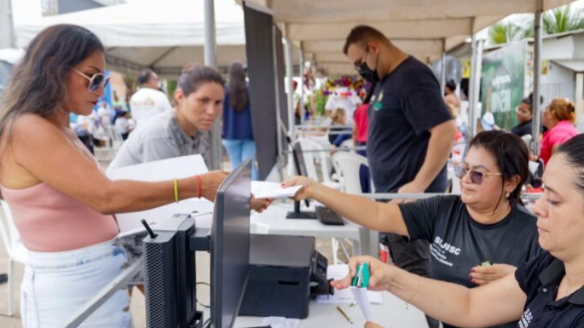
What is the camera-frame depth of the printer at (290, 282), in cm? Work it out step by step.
Opposite edges: (244, 289), (332, 289)
Actual size across the line of sight ≈ 30.8 cm
Apparent size = 332 - 244 = 88 px
Focal length ≈ 580 px
Distance from the camera = focal length × actual size / apparent size = 580 × 30.8 / 88 = 203.0 cm
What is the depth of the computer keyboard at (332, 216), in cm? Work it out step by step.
Opposite edges: (315, 208), (344, 225)
Actual size across the line of sight ≈ 19.6 cm
Apparent size = √((344 - 315)² + (225 - 208)²) = 34 px
Distance from the camera = focal length × actual size / apparent size = 580 × 19.6 / 34 = 334.4 cm
